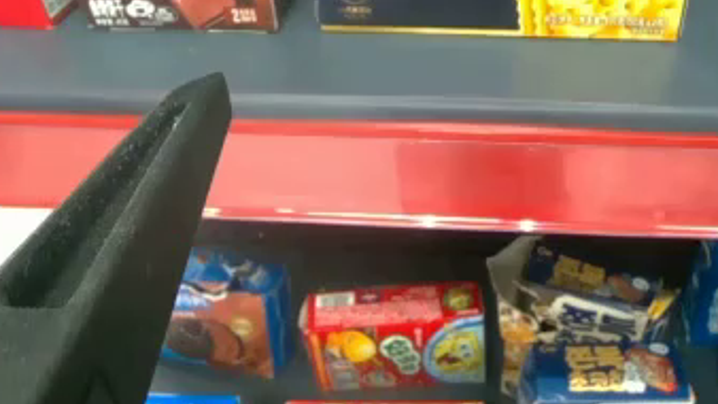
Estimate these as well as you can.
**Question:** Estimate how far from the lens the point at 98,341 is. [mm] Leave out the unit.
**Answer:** 85

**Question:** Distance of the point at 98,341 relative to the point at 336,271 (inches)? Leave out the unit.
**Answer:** 20.8

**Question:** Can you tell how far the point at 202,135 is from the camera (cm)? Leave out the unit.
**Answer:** 11.6

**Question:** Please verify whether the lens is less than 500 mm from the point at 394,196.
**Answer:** yes

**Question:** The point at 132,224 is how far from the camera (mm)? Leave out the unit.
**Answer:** 93

